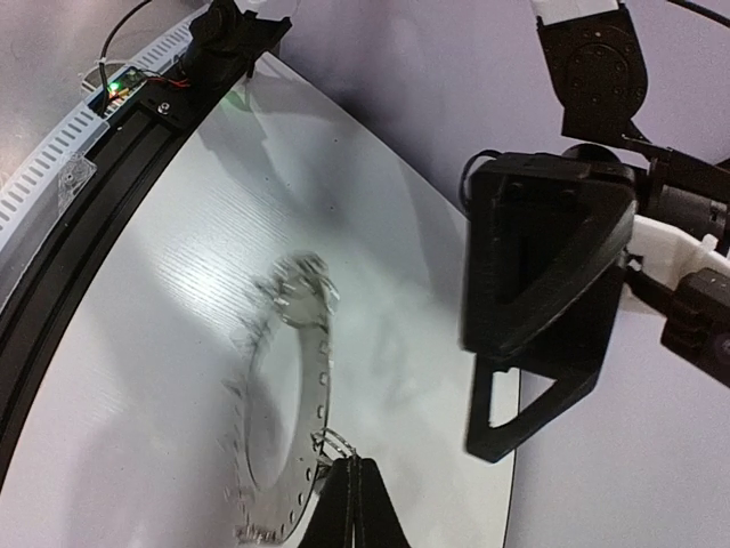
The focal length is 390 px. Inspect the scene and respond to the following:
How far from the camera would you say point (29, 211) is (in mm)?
265

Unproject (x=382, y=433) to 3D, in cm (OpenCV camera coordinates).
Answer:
(3.4, 19.2, 44.9)

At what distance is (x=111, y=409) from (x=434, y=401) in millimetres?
411

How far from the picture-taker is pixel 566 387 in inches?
5.73

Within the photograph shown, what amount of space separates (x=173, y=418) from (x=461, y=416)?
419 mm

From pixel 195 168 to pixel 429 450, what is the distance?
461mm

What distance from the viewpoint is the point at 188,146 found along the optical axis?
1.316 ft

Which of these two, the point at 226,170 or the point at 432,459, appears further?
the point at 432,459

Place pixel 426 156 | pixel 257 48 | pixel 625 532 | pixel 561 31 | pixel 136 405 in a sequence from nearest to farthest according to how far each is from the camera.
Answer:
pixel 561 31, pixel 136 405, pixel 257 48, pixel 625 532, pixel 426 156

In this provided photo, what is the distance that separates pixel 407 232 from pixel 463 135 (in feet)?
0.72

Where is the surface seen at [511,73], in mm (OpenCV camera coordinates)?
(251, -322, 535)

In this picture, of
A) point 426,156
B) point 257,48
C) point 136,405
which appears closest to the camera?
point 136,405

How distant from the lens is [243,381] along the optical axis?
36.1 centimetres

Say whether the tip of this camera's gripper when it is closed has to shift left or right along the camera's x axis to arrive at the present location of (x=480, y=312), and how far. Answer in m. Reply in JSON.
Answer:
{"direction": "right", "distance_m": 0.036}

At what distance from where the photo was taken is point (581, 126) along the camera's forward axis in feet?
0.58

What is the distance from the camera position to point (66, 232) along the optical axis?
0.29 m

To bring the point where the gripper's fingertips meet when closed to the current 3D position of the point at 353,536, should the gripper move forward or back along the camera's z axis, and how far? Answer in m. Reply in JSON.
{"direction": "back", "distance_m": 0.026}

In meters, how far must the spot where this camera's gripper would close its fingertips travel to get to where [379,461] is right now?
0.38

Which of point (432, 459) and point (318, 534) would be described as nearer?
point (318, 534)

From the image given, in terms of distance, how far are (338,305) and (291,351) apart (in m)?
0.09

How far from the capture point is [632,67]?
145 millimetres

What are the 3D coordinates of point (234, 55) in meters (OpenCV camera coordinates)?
(-0.132, -0.241, 0.369)

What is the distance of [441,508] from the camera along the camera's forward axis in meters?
0.47

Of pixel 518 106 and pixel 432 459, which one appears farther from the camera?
pixel 518 106

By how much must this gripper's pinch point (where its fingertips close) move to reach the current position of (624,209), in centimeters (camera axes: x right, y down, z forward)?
(8.8, -7.3, 1.3)

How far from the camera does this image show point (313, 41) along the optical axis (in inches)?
21.72

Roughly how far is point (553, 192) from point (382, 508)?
0.12 metres
